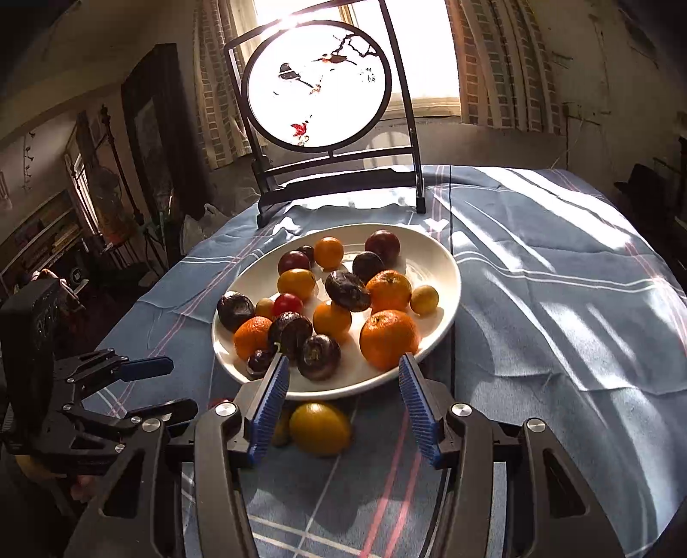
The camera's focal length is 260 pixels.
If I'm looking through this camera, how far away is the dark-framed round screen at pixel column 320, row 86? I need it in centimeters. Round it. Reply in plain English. Along the camera's viewing axis, the dark-framed round screen at pixel column 320, row 86 is 40 cm out.
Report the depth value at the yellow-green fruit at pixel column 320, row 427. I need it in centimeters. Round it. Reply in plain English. The distance from the camera to the yellow-green fruit at pixel column 320, row 427 is 15 cm.
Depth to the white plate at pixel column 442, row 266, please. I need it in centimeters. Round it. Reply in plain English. The distance between the lens and the white plate at pixel column 442, row 266 is 25 cm.
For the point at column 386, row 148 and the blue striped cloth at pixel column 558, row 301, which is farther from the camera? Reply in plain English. Between the point at column 386, row 148 and the blue striped cloth at pixel column 558, row 301, the one lying at greater depth is the point at column 386, row 148.
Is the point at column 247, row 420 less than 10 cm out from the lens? yes
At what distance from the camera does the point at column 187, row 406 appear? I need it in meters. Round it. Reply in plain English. The point at column 187, row 406 sits 0.15 m from the camera.
